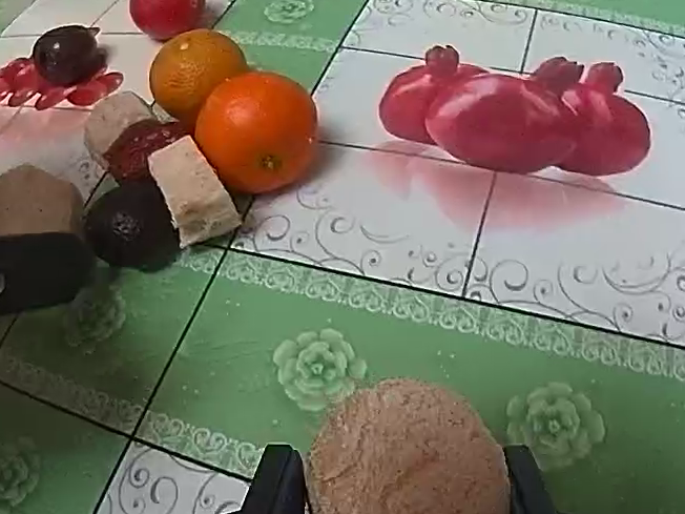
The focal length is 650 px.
Which is closer to where the photo was taken from, the tomato seen at (164, 4) or the orange seen at (257, 123)?

The orange.

The orange seen at (257, 123) — how wide is it in reality? Spell it out.

Thirty-three millimetres.

